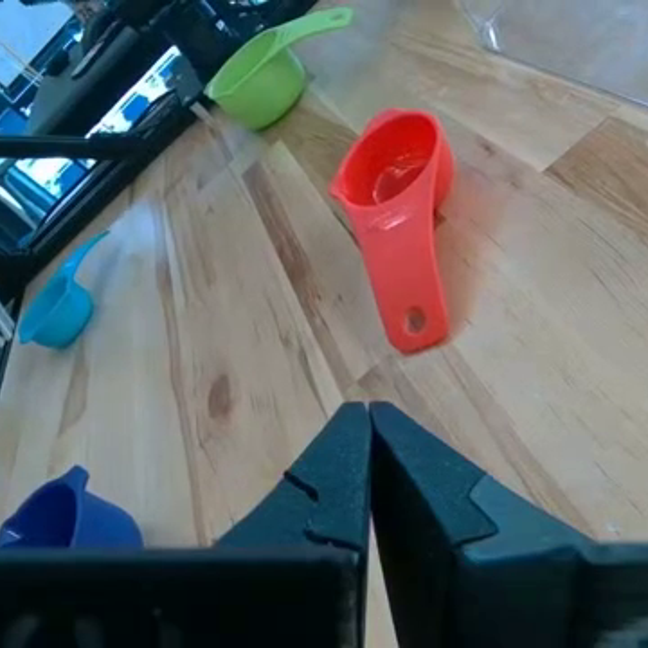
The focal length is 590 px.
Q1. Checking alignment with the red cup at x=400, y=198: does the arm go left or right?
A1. right

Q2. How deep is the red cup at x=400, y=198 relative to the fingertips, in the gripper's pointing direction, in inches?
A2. Something like 7.3 inches.

